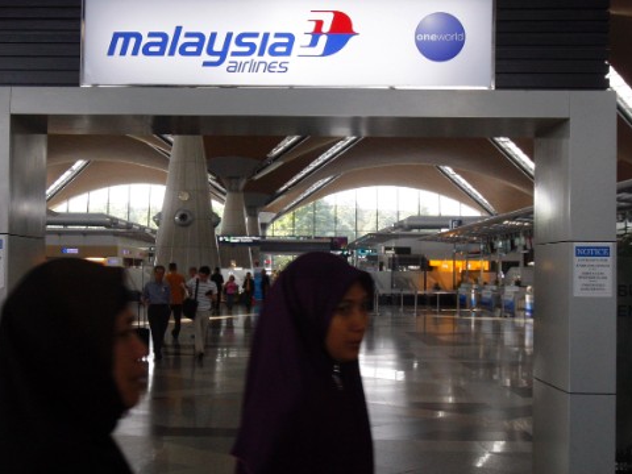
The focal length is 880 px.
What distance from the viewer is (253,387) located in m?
2.96

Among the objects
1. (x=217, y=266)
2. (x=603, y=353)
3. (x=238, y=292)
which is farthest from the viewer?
(x=238, y=292)

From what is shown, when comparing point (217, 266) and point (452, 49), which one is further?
point (217, 266)

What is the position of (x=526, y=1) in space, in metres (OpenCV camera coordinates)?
(1.49, -1.67, 6.34)

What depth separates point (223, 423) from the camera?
9171 mm

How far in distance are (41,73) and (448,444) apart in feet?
16.3

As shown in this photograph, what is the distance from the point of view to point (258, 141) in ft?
146

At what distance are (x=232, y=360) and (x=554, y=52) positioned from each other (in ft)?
33.4

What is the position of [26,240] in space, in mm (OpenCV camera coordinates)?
(-2257, 26, 6802)

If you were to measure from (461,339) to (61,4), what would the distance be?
1655 centimetres

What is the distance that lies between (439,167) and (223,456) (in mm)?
68357

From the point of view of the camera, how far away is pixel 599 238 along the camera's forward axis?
630 cm

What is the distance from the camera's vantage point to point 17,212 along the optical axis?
6.57 metres

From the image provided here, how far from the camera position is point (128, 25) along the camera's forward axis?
632 centimetres

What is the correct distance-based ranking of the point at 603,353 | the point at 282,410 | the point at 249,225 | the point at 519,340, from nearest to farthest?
the point at 282,410, the point at 603,353, the point at 519,340, the point at 249,225

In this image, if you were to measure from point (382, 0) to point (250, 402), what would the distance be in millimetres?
4139

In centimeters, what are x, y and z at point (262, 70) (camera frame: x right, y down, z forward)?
(-38, -120, 634)

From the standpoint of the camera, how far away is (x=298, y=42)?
6317mm

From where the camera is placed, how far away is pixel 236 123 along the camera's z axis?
6703mm

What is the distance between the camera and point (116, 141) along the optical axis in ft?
172

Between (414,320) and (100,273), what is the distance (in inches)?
1102

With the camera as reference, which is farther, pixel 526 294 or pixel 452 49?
pixel 526 294
